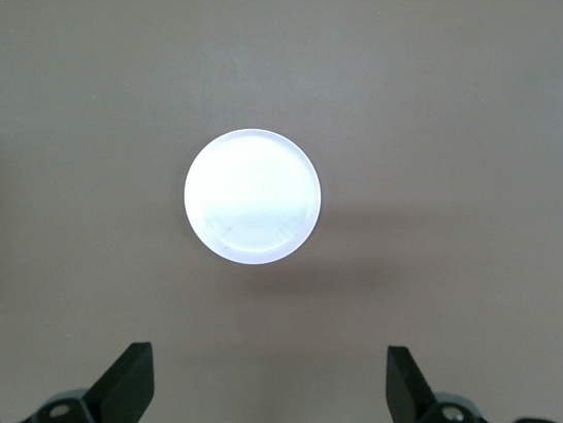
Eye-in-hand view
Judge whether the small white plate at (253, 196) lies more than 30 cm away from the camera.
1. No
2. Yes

2.

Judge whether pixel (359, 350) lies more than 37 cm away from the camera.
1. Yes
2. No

1.

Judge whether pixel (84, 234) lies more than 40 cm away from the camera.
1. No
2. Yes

2.

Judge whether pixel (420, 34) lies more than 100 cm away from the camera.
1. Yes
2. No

2.

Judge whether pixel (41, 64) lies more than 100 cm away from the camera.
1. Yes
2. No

2.

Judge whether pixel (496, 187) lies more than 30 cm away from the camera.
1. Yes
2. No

1.

